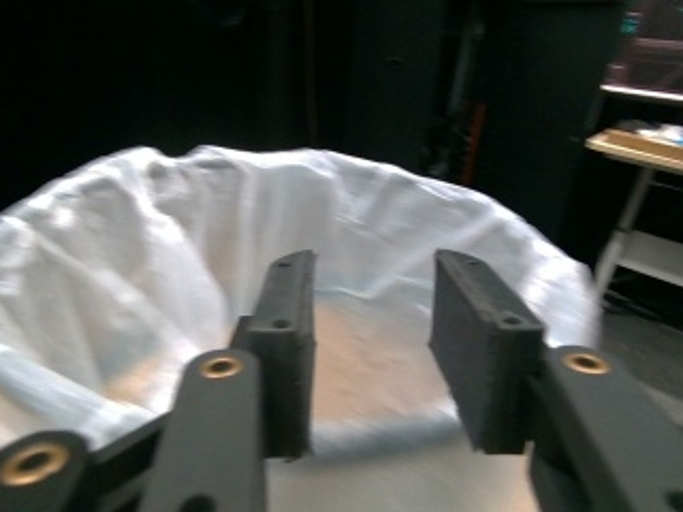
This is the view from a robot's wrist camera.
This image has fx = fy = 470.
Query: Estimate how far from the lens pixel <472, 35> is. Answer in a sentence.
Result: That's 1752 mm.
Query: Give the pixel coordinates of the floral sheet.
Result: I don't see the floral sheet anywhere in the frame.
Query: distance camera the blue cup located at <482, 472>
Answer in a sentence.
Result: There isn't a blue cup in this view.
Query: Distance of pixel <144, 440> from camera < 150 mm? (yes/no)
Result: yes
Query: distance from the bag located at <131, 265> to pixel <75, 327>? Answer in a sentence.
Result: The distance is about 43 mm.
